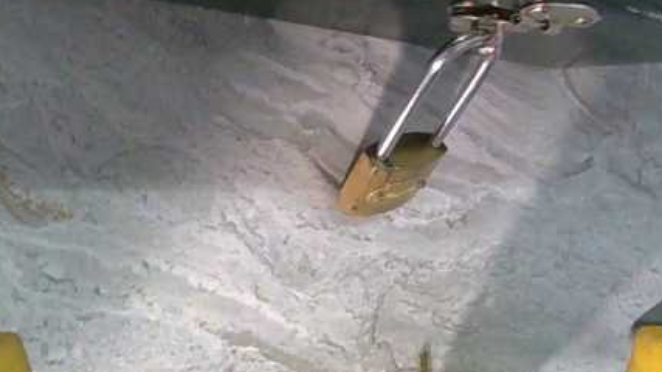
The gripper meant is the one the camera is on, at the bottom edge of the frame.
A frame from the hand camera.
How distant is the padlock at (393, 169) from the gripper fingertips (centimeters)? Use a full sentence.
The distance from the fingertips to the padlock at (393, 169) is 9.3 centimetres.

